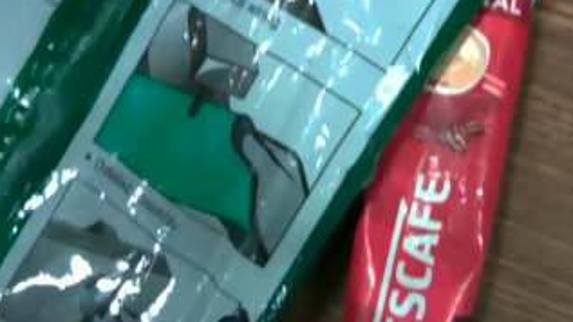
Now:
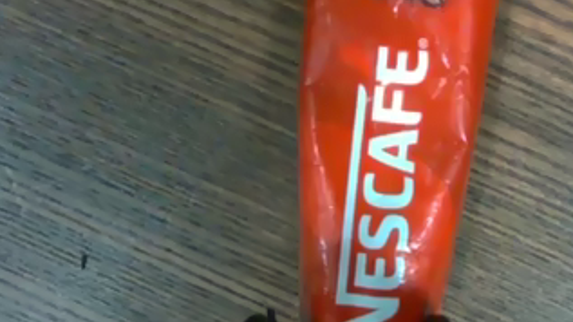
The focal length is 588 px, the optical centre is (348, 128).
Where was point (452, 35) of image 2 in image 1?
moved
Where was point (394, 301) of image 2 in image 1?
moved
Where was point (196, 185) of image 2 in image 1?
out of view
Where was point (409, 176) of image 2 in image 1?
moved
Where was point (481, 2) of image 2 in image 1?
moved
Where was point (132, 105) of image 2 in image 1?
out of view
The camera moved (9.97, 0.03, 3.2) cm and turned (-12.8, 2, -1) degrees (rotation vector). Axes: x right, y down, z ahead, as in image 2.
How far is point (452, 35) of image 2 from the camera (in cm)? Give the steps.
Match in image 1: it moved, so can't triangulate
Estimated depth ≈ 8.7 cm
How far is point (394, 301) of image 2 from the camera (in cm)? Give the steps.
Match in image 1: it moved, so can't triangulate
Estimated depth ≈ 8.9 cm
